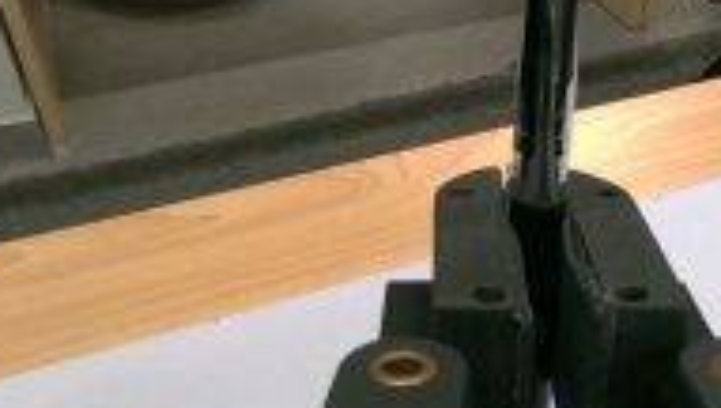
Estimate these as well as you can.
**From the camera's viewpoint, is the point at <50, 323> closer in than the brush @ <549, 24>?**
No.

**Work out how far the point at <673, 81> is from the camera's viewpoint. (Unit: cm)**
156.6 centimeters.

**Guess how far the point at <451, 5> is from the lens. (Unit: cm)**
176.8 centimeters.

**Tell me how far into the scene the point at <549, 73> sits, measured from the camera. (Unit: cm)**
8.7 centimeters.

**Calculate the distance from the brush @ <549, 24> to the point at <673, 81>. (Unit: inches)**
63.6 inches.

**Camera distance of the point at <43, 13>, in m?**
1.633 meters.

